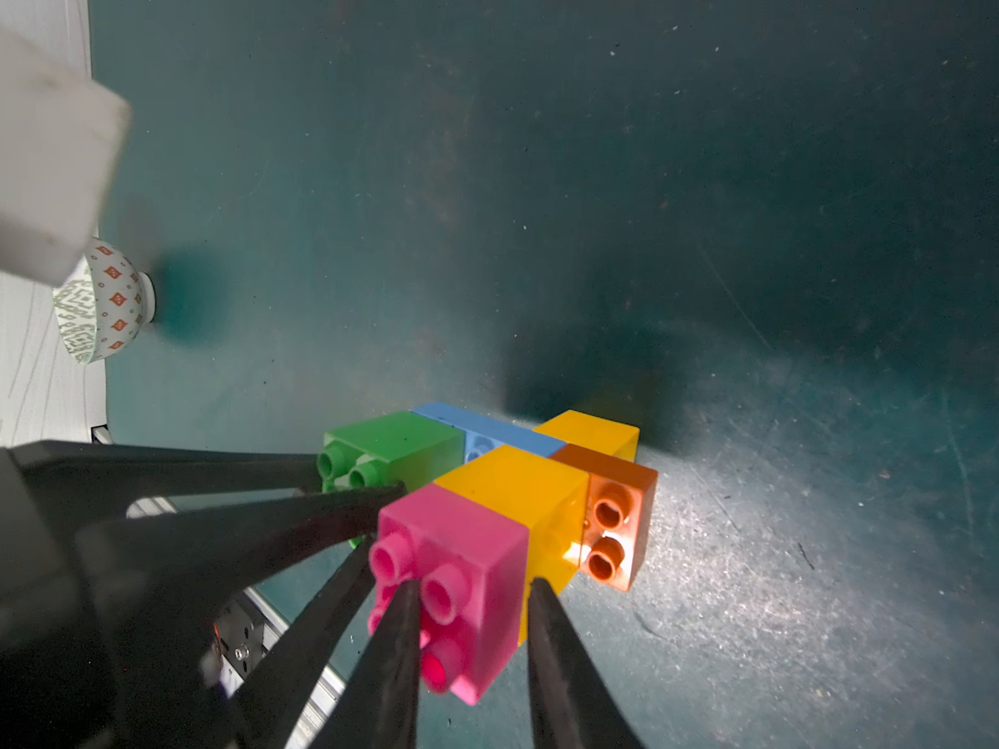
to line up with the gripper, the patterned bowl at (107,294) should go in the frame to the right.
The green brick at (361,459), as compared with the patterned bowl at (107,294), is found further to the right in the image.
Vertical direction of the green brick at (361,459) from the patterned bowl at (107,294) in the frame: down
